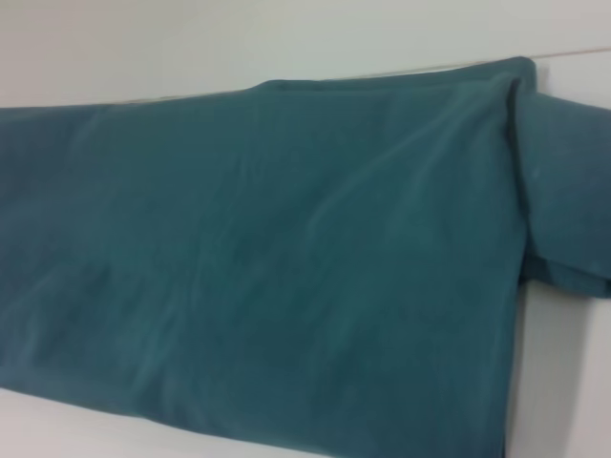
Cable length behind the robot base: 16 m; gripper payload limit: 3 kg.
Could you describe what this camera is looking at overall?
A piece of teal fabric, which looks like a garment, lies on a plain white surface and fills most of the view. Part of it extends out of frame on the left, and a sleeve-like section reaches the right edge. A thin line runs across the pale surface near the top.
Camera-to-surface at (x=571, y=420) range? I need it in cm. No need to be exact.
Roughly 23 centimeters.
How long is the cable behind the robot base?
16 m
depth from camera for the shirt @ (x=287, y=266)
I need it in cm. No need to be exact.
Roughly 31 centimeters.
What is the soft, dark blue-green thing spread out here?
A piece of fabric, likely a shirt
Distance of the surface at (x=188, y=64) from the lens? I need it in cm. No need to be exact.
Roughly 45 centimeters.
